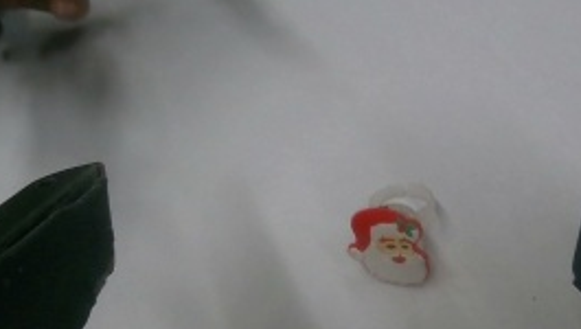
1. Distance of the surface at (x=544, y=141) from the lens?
Approximately 6.3 in
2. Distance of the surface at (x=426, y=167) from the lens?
Approximately 6.5 in
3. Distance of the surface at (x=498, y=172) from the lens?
Approximately 6.2 in
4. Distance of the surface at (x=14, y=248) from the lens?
Approximately 2.4 in
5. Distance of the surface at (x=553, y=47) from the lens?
Approximately 7.4 in
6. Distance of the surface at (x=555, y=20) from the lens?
Approximately 7.8 in
